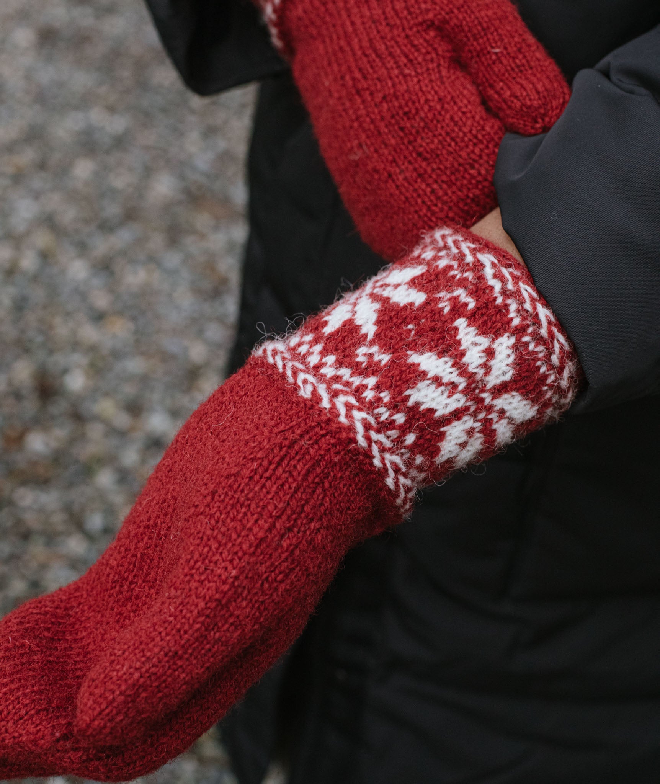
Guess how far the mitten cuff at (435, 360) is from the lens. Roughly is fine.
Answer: 40 cm
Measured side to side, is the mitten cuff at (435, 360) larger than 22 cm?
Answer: no
